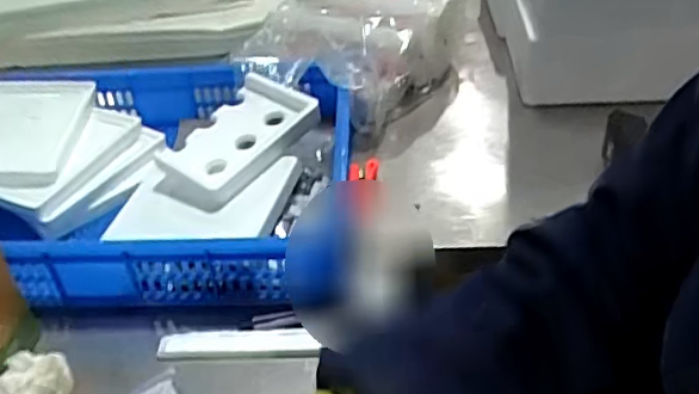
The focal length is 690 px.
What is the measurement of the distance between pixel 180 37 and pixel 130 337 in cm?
49.4

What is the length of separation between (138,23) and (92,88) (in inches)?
5.87

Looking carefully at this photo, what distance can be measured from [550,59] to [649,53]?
0.442ft

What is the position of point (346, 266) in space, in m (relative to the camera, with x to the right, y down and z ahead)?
(-0.004, 0.078, 0.777)

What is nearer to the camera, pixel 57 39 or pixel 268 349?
pixel 268 349

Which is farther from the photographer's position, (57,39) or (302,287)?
(57,39)

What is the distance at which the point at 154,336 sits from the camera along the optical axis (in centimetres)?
76.4

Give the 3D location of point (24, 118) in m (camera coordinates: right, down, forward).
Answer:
(-0.458, -0.111, 0.951)

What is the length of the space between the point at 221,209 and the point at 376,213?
0.602 ft

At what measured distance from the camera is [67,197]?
0.820m

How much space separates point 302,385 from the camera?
2.323 ft

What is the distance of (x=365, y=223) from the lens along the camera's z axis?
816mm

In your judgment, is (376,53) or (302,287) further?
(376,53)

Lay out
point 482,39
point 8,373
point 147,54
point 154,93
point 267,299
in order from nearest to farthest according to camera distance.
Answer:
point 8,373 < point 267,299 < point 154,93 < point 147,54 < point 482,39

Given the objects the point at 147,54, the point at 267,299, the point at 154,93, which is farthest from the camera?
the point at 147,54

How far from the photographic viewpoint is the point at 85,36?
0.986m

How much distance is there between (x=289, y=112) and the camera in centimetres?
85.4

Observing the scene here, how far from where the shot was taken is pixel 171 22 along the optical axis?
103.4 centimetres

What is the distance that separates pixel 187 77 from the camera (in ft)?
3.013

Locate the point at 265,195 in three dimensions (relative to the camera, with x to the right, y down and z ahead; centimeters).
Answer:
(-10.0, -0.2, 82.0)

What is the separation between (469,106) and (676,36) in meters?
0.280

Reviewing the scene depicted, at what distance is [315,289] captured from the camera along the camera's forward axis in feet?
2.474

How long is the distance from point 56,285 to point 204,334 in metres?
0.182
